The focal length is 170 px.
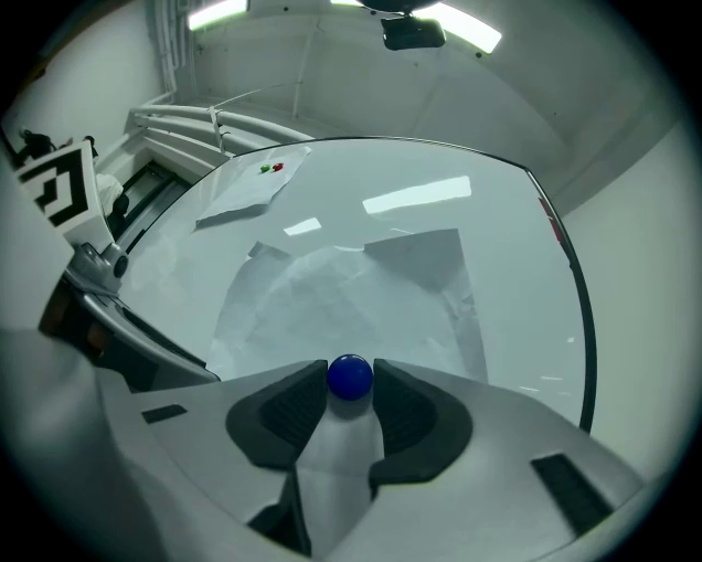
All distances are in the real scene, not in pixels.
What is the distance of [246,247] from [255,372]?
151 millimetres

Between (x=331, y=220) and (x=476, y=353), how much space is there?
192mm

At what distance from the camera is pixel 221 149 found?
3.396ft

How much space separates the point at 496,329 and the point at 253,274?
0.228 meters

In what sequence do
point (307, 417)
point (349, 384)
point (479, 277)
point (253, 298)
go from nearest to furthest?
1. point (307, 417)
2. point (349, 384)
3. point (479, 277)
4. point (253, 298)

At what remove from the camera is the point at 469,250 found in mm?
142

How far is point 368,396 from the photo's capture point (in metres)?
0.097

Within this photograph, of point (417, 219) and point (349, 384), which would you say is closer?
point (349, 384)

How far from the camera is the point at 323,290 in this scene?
139 mm

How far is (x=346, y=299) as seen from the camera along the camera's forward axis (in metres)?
0.132

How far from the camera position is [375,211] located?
0.190 metres

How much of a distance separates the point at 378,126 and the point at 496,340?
7.844 ft

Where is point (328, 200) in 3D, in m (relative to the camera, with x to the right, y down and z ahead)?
(-0.031, -0.112, 0.217)

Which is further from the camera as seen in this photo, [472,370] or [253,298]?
[253,298]

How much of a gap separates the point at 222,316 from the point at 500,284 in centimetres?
26.3

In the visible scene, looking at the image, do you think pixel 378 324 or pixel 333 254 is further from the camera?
pixel 333 254

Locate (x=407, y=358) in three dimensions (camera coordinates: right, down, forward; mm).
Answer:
(38, 52, 104)

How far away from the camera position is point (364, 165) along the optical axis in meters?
0.271

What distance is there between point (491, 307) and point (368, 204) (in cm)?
17.4

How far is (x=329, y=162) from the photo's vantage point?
0.986 feet

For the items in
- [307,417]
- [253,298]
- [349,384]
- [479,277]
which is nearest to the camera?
[307,417]

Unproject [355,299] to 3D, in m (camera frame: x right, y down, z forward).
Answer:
(0.004, 0.015, 0.131)

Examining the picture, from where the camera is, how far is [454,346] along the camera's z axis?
10.2cm
